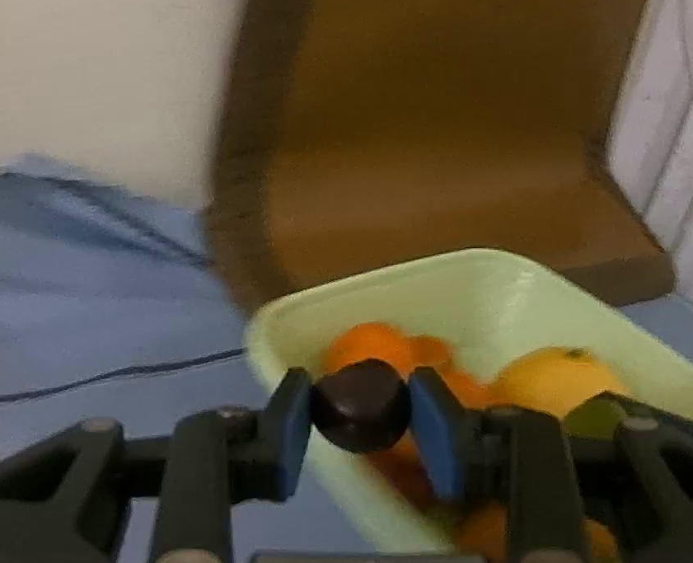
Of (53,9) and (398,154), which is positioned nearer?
(53,9)

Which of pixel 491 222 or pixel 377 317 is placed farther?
pixel 491 222

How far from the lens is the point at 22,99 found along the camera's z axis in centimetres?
28.9

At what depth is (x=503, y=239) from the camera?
43.7 cm

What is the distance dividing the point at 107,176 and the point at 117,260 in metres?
0.05

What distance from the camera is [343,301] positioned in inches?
10.65

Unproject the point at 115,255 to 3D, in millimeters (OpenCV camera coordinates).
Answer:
(-133, -13, 337)

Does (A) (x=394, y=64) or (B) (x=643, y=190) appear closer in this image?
(A) (x=394, y=64)

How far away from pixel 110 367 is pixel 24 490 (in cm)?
20.3

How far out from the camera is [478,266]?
319 mm

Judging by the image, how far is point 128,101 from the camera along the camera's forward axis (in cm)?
32.3

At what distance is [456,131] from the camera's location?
1.415 feet

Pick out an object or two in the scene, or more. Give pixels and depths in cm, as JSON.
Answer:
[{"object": "dark fruit", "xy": [361, 408], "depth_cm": 13.0}]

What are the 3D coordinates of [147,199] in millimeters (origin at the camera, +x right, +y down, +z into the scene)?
(-118, -47, 348)

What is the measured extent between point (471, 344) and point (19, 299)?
0.24 metres

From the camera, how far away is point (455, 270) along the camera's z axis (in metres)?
0.31

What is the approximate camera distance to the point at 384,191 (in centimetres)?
42.4

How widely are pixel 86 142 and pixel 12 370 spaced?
5.50 inches
